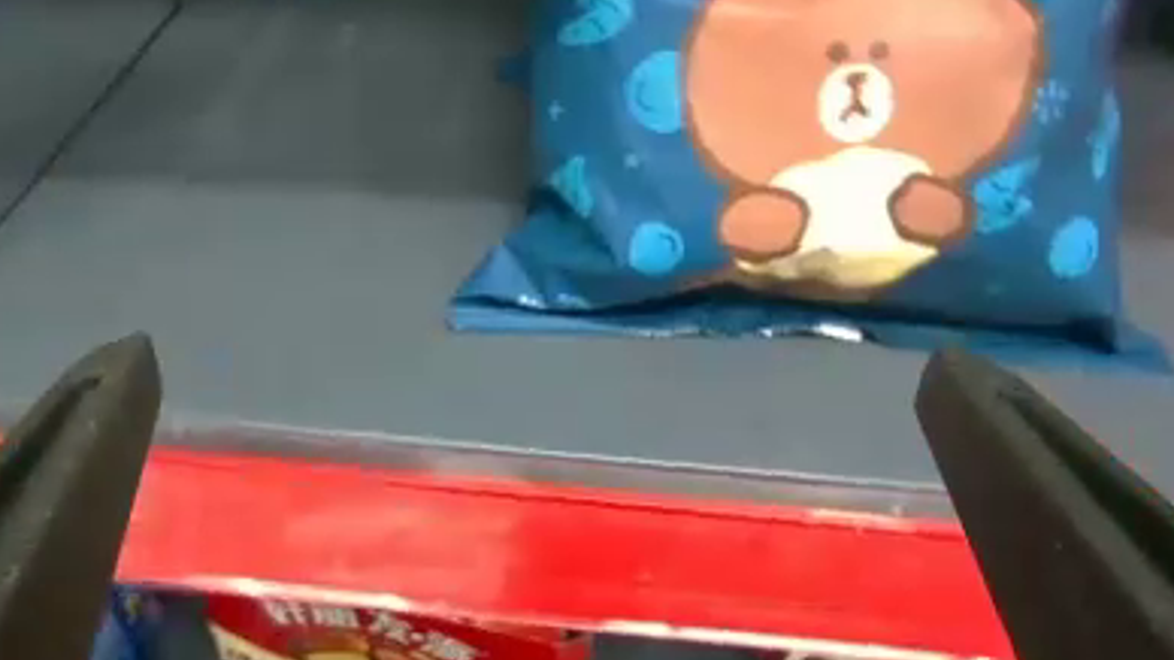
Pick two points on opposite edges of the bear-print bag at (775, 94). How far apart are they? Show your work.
Physical span ≈ 15.5 cm
Opposite edges: (529, 80), (1118, 115)
Span in the image = √((1118 − 529)² + (115 − 80)²) = 590 px
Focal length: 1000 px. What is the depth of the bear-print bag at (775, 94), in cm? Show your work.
Depth = focal length × physical span ÷ span in the image = 1000 × 15.5 ÷ 590 = 26.3 cm
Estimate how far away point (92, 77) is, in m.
0.420
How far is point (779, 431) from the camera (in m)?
0.270
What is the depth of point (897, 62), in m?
0.245
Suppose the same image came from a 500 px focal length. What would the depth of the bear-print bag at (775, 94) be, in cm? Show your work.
Depth = focal length × physical span ÷ span in the image = 500 × 15.5 ÷ 590 = 13.1 cm
